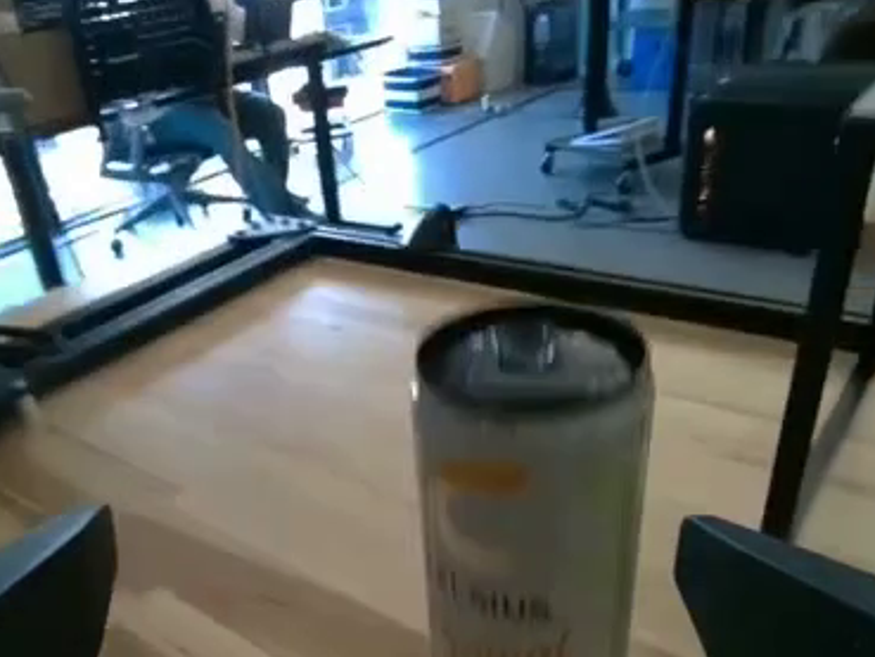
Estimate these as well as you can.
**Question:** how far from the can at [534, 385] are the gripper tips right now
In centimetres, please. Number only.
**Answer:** 7.3

